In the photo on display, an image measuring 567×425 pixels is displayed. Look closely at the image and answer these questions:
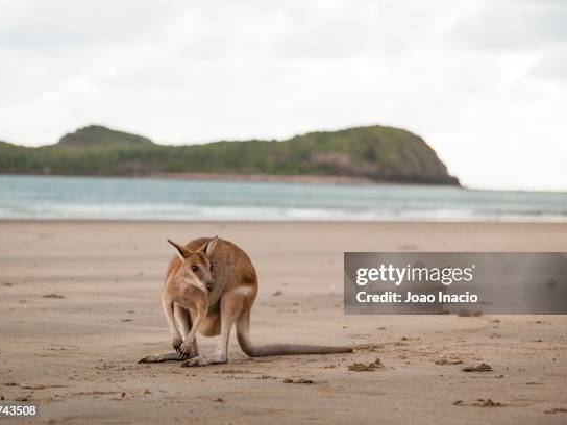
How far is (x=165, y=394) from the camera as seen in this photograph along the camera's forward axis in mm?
5444

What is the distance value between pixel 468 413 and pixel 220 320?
2.31 metres

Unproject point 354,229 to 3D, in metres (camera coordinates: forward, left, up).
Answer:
(26.28, -1.92, -0.46)

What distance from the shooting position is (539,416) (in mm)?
5023

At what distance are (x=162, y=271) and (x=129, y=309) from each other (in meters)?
4.05

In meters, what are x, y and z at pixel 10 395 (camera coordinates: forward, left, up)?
(5.38, 1.50, -1.01)

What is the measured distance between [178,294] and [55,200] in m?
44.3

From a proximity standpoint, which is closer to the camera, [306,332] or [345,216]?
[306,332]

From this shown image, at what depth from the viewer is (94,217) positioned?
30.8m

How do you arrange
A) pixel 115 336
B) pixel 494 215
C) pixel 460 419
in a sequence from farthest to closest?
pixel 494 215, pixel 115 336, pixel 460 419

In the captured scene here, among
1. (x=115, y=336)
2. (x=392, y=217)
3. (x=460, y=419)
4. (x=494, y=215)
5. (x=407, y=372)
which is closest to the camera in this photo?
(x=460, y=419)

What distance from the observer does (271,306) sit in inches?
408

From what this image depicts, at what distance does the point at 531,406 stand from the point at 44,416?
100 inches

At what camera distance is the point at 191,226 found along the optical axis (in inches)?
1031

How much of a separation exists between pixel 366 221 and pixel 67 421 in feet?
91.8

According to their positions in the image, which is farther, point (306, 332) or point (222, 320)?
point (306, 332)

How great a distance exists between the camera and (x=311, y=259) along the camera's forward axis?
53.6ft

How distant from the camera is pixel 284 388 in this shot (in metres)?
5.70

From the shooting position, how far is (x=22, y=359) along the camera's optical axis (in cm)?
667

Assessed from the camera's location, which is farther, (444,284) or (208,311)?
(444,284)

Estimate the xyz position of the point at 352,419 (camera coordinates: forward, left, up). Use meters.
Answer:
(4.88, -0.35, -1.03)

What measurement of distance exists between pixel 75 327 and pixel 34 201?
40.5 meters

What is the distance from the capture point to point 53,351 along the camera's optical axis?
279 inches
